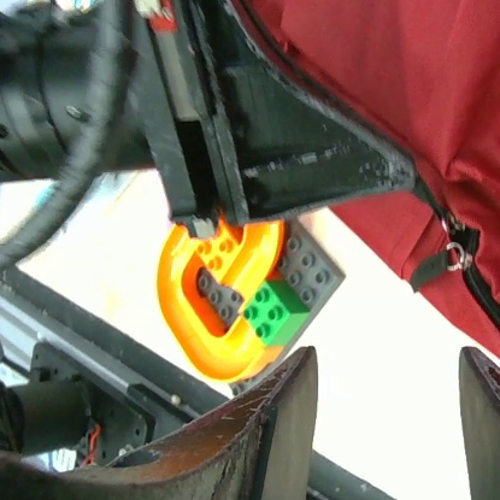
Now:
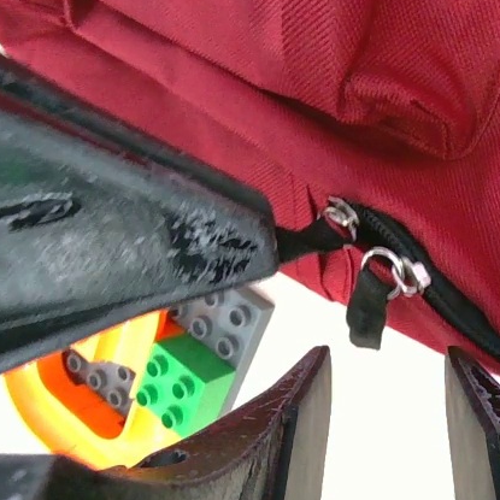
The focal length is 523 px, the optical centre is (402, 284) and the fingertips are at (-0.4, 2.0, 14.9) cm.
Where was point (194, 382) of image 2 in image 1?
[283, 311]
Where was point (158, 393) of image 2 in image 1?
[258, 313]
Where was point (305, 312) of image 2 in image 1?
[370, 283]
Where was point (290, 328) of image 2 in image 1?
[353, 293]
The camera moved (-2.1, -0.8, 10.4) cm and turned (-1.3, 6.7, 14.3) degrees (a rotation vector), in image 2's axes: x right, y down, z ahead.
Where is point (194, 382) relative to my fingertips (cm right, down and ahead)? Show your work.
In image 1: (283, 311)
Lens distortion: small
Corrected for the turn = (283, 311) rotated by (1.3, -6.7, -14.3) degrees = (227, 337)
Parallax in y = 337 - 382 = -45 px
Pixels from centre = 337 - 284 = 53 px
Depth = (focal length * move down - pixels from centre * move ahead) / parallax = (523 * (-0.8) - 53 * 10.4) / (-45) = (-418.4 - 551.2) / (-45) = -969.6 / (-45) = 21.5 cm
Right of the camera = (x - centre x) * depth / focal length = (194 - 402) * 21.5 / 523 = -8.6 cm
Down from the camera = (y - centre y) * depth / focal length = (382 - 284) * 21.5 / 523 = 4.0 cm
From the fingertips = (right, down, depth) - fingertips = (-8.6, 4.0, 21.5) - (-0.4, 2.0, 14.9) = (-8.2, 2.0, 6.6) cm
Between the fingers? no
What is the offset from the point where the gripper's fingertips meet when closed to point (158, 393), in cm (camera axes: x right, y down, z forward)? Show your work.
In image 1: (258, 313)
Lens distortion: small
Corrected for the turn = (258, 313) rotated by (1.3, -6.7, -14.3) degrees = (201, 346)
Parallax in y = 346 - 393 = -47 px
Pixels from centre = 346 - 284 = 62 px
Depth = (focal length * move down - pixels from centre * move ahead) / parallax = (523 * (-0.8) - 62 * 10.4) / (-47) = (-418.4 - 644.8) / (-47) = -1063.2 / (-47) = 22.6 cm
Right of the camera: about -10.7 cm
Down from the camera: about 4.8 cm
From the fingertips = (right, down, depth) - fingertips = (-10.7, 4.8, 22.6) - (-0.4, 2.0, 14.9) = (-10.3, 2.8, 7.7) cm
Between the fingers? no
